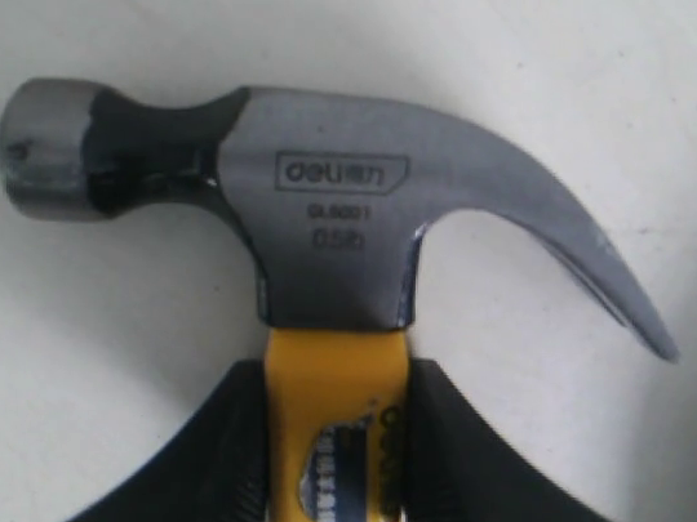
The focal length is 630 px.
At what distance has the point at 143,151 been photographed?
0.100 meters

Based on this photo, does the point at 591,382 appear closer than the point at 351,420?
No

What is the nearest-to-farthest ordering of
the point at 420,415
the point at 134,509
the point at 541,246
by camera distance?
1. the point at 134,509
2. the point at 420,415
3. the point at 541,246

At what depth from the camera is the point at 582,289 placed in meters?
0.123

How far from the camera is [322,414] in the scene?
10.2cm

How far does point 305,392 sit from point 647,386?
0.070 m

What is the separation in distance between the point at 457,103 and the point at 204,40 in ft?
0.154

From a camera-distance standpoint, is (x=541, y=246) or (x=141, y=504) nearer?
(x=141, y=504)

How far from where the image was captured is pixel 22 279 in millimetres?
120

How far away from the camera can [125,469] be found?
0.422 ft

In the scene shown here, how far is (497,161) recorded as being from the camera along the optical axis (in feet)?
0.353

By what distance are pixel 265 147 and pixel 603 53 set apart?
2.51 inches

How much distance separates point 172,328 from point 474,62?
7.5 centimetres

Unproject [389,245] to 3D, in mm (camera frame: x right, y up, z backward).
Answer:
(6, 2, -100)

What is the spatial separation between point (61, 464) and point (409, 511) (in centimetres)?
7.1

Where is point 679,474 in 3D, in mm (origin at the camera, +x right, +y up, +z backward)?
(66, -42, -131)

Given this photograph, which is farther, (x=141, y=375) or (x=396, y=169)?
(x=141, y=375)

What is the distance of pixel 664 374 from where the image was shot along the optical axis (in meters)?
0.126

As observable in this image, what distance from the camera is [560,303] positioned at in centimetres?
12.3

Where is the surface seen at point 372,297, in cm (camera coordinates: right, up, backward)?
(0.4, -0.6, -10.2)

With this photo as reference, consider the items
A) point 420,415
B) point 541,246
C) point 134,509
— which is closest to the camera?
point 134,509

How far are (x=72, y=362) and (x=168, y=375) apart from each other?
0.019 meters

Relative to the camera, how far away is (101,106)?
0.333ft
